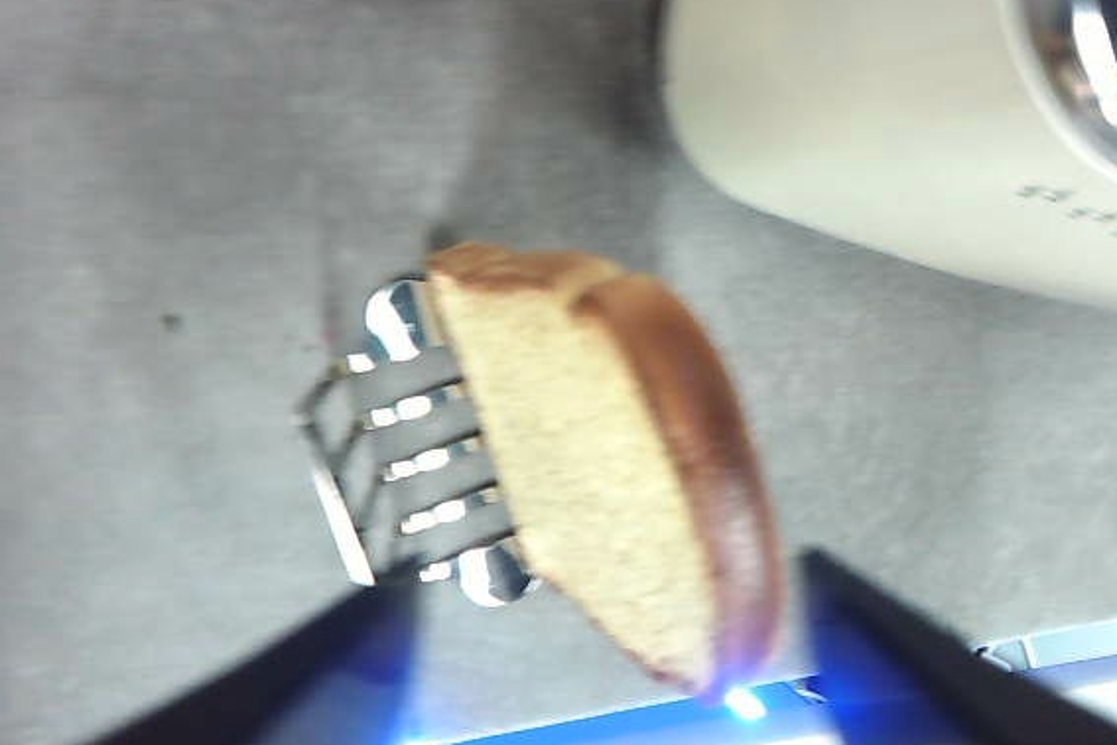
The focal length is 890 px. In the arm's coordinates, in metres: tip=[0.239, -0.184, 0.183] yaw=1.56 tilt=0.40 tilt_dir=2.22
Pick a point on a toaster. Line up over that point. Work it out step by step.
Toaster: pixel (855, 101)
Where the gripper would land: (449, 421)
Error right in the image ≈ 0.072 m
Error up in the image ≈ 0.082 m
Image right, in the arm's axes = (cos(yaw), sin(yaw)) = (cos(1.56), sin(1.56)) = (0.011, 1.000)
Image up, in the arm's axes = (-sin(yaw), cos(yaw)) = (-1.000, 0.011)
Move = error right * image right + error up * image up = 0.072 * (0.011, 1.000) + 0.082 * (-1.000, 0.011) = (-0.081, 0.073) m
Goal = tip + move = (0.239, -0.184) + (-0.081, 0.073) = (0.158, -0.111) m
Distance to move = sqrt((-0.081)^2 + 0.073^2) = 0.109 m
Lined up before the move (within 0.02 m)? 0.109 >= 0.02, so no
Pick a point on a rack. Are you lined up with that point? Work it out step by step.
Rack: pixel (393, 458)
Where the gripper would land: (449, 421)
Error right in the image ≈ -0.019 m
Error up in the image ≈ -0.011 m
Image right, in the arm's axes = (cos(yaw), sin(yaw)) = (cos(1.56), sin(1.56)) = (0.011, 1.000)
Image up, in the arm's axes = (-sin(yaw), cos(yaw)) = (-1.000, 0.011)
Move = error right * image right + error up * image up = -0.019 * (0.011, 1.000) + (-0.011) * (-1.000, 0.011) = (0.011, -0.019) m
Goal = tip + move = (0.239, -0.184) + (0.011, -0.019) = (0.250, -0.203) m
Distance to move = sqrt(0.011^2 + (-0.019)^2) = 0.022 m
Lined up (within 0.02 m)? 0.022 >= 0.02, so no
